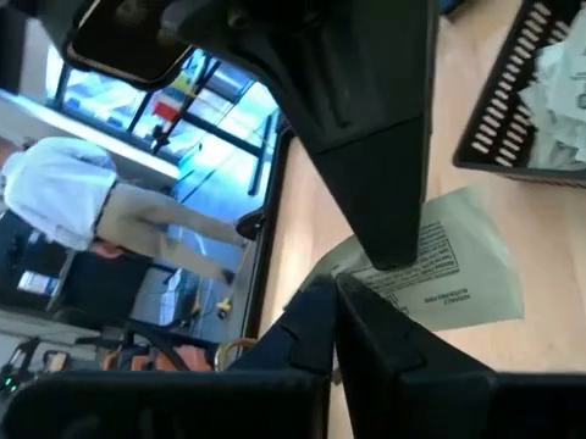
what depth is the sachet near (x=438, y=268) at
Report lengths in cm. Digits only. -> 10.3
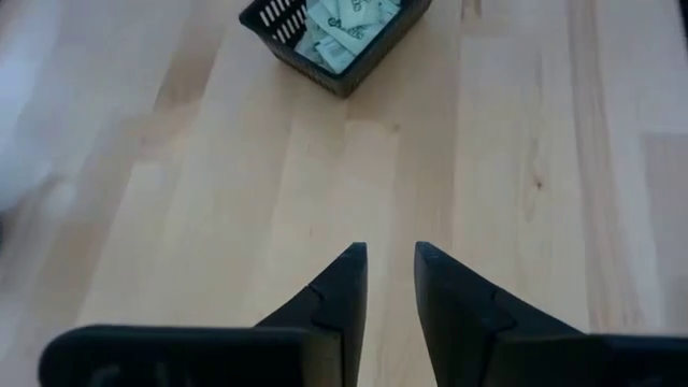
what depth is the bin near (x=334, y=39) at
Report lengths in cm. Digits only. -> 28.3
